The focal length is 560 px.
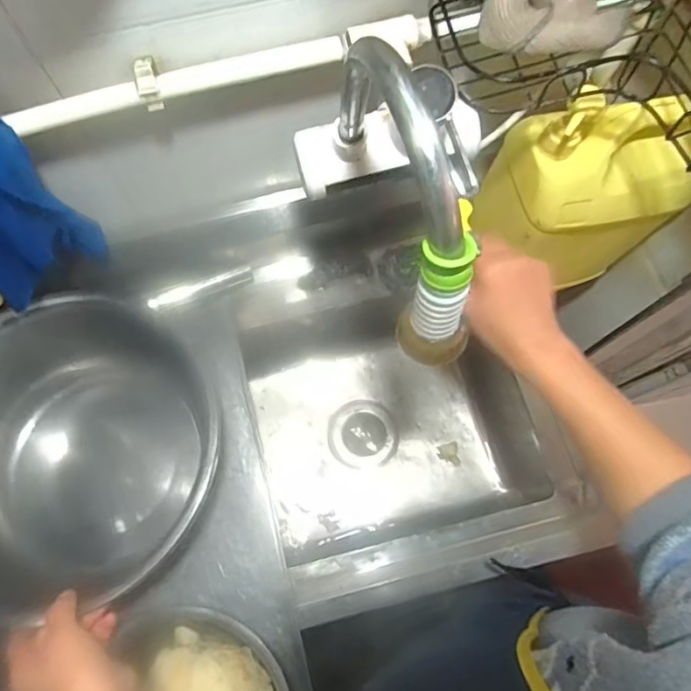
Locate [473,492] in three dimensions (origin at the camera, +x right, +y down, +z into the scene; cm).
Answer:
(19.7, 23.0, 88.4)

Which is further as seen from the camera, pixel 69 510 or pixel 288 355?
pixel 288 355

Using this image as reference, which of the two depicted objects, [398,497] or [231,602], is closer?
[231,602]

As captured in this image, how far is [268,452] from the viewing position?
2.952ft

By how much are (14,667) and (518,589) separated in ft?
1.677

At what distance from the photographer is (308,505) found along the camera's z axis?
0.878m

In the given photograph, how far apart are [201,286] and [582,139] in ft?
1.539

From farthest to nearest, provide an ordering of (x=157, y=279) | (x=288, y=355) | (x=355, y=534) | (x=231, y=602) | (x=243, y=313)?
(x=288, y=355) > (x=355, y=534) > (x=243, y=313) > (x=157, y=279) > (x=231, y=602)

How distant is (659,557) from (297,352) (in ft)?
2.768

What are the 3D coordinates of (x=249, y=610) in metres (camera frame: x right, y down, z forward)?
(-0.109, 0.300, 0.633)

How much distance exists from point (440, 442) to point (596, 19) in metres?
0.621

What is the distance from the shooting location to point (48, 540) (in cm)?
65.1

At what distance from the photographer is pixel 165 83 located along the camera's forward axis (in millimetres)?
462

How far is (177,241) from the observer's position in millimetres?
718

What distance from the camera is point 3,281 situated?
0.506 m

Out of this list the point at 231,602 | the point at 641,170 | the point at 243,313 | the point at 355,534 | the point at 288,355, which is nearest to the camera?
the point at 641,170

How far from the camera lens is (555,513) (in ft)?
2.257

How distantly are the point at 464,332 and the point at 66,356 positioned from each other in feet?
1.732

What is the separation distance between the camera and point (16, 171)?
0.469 meters

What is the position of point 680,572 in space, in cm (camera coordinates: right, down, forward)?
(19.9, 13.6, 34.4)

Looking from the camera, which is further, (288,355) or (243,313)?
(288,355)

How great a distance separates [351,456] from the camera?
2.972ft

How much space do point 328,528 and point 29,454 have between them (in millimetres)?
436
